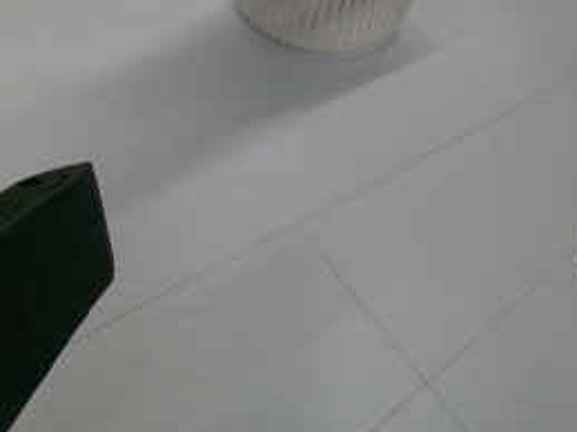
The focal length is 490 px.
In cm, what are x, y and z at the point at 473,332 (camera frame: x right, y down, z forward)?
(8.5, 5.4, 21.8)

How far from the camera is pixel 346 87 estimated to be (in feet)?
0.992

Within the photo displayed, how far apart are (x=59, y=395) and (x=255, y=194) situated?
120 mm

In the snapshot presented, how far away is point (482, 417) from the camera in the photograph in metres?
0.195

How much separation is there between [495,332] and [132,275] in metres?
0.165

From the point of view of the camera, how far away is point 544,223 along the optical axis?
264 mm

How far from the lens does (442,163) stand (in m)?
0.278

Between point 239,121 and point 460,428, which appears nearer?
point 460,428

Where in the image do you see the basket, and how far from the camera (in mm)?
(330, 1), 281 mm

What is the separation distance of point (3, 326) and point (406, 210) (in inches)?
8.39

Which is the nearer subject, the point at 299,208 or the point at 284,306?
the point at 284,306

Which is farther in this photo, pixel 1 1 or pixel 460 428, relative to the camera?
pixel 1 1

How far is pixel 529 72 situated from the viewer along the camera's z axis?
0.348 m

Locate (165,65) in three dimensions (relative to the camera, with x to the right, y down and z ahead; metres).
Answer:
(-0.070, -0.087, 0.285)

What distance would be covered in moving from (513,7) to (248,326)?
0.362 metres

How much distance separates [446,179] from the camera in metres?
0.272

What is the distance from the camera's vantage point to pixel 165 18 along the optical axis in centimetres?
31.0

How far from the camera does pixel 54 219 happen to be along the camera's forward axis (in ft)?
0.247
